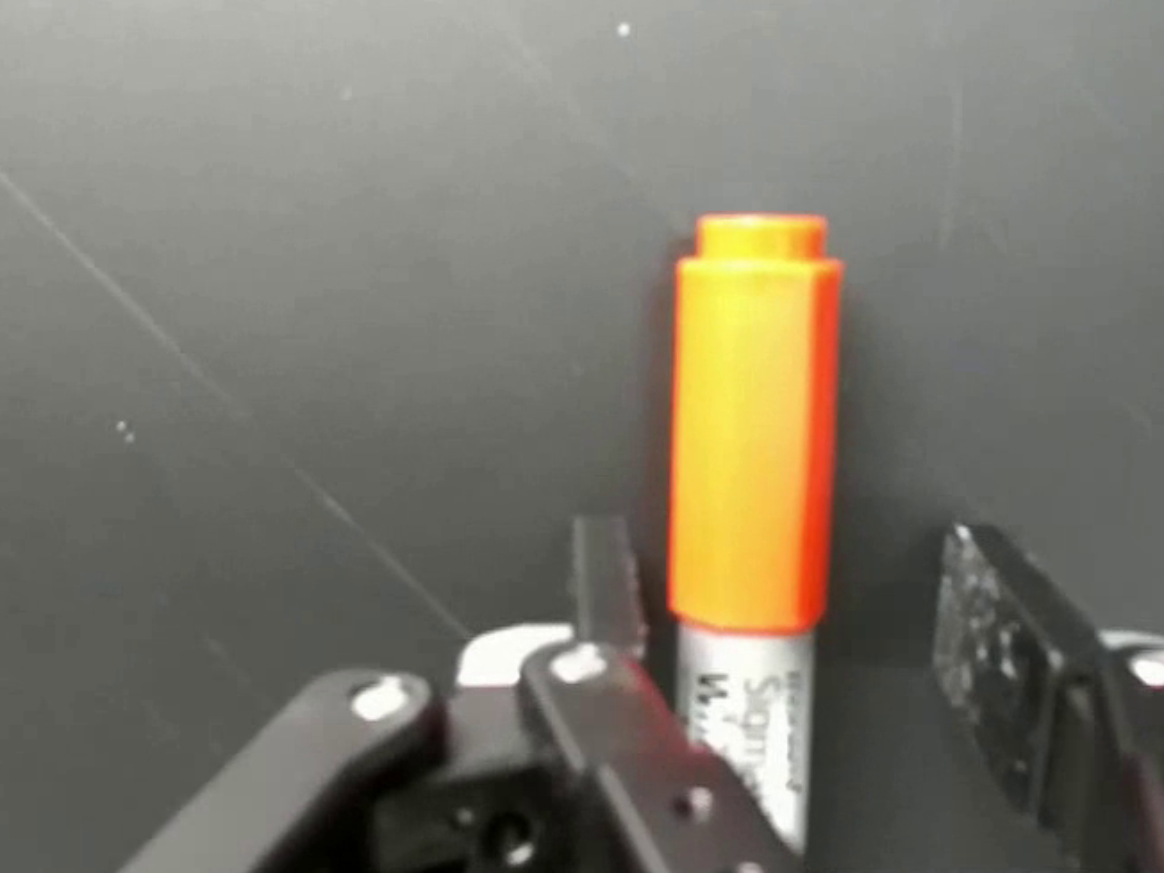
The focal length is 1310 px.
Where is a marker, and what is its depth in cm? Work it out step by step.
Pixel: (754, 379)
Edge pixels: (671, 525), (828, 532)
Span in pixels = sqrt((828 - 671)^2 + (532 - 525)^2) = 157 px
Physical span: about 1.9 cm
Depth = focal length * physical span / span in pixels = 1310 * 1.9 / 157 = 15.9 cm
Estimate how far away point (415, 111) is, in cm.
16.3
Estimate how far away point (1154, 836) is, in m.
0.095
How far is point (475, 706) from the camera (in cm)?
12.9
